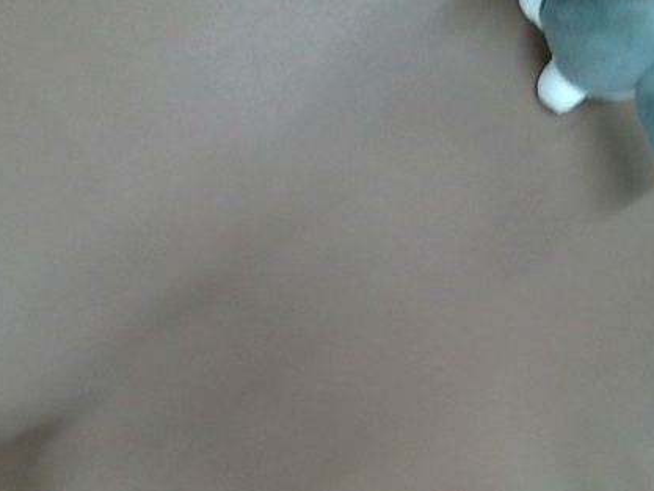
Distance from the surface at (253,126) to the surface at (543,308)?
30.9cm
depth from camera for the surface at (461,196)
53.5cm
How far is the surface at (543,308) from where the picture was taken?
56.7cm
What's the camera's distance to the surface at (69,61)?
47.6cm
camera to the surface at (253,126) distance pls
50.2cm
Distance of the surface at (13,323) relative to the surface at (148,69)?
24.9cm
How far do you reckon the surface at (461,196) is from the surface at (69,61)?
33.9cm
